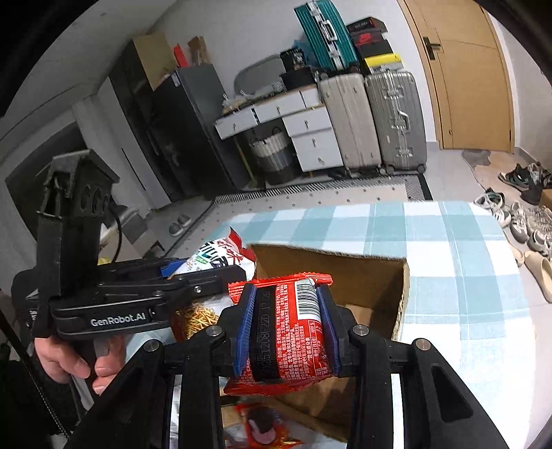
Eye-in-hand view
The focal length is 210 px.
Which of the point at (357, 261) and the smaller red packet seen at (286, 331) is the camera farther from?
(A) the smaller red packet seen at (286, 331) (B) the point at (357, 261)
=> B
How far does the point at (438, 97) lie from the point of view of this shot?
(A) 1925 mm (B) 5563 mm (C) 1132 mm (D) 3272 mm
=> C
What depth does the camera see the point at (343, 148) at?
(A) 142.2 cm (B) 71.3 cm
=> A
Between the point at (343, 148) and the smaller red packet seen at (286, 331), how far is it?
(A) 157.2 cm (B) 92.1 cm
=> A
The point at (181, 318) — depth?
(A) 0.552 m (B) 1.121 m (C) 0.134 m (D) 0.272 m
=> C
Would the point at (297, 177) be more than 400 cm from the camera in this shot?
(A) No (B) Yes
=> A
